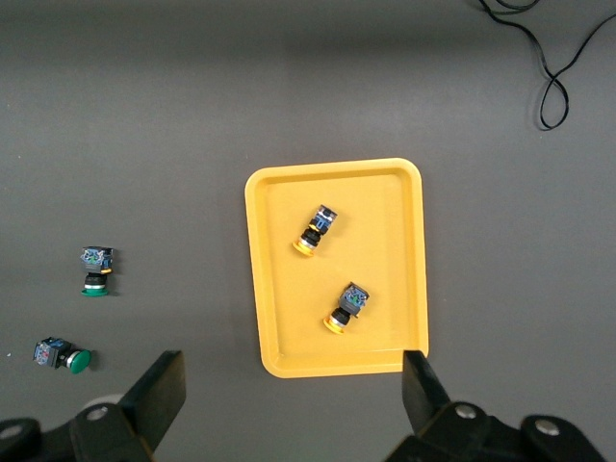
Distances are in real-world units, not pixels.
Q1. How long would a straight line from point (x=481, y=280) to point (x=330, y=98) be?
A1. 376 millimetres

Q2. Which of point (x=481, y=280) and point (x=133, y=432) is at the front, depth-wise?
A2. point (x=133, y=432)

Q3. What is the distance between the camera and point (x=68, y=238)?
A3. 617 millimetres

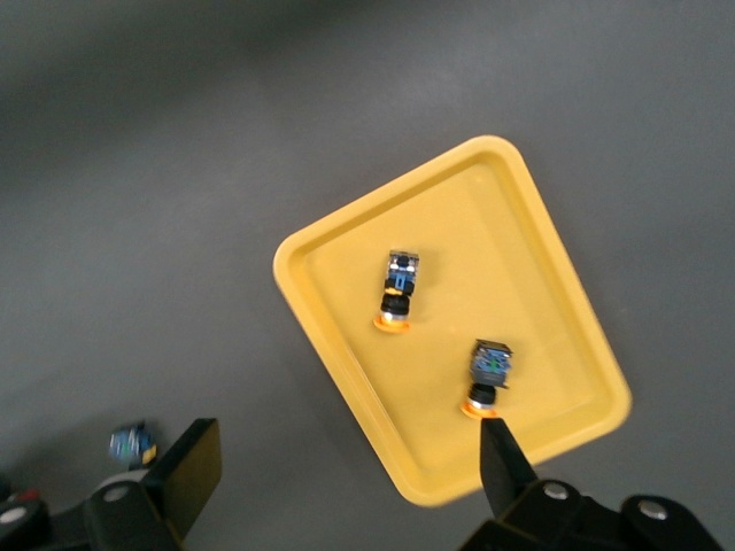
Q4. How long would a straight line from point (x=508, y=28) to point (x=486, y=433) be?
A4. 411 millimetres

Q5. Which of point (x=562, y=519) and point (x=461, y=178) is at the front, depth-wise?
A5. point (x=562, y=519)

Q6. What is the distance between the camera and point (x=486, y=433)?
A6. 139 millimetres

